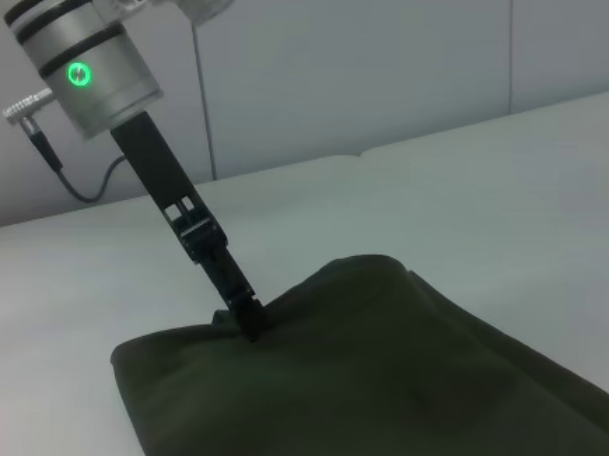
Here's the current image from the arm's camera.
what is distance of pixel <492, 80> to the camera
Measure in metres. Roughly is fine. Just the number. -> 1.02
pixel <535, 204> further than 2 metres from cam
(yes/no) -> no
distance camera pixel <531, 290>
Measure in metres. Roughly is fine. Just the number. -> 0.60
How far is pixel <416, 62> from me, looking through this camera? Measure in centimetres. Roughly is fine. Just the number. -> 97
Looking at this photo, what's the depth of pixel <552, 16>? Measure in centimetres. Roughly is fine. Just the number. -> 102
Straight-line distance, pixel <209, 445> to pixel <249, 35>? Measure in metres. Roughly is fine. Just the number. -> 0.53
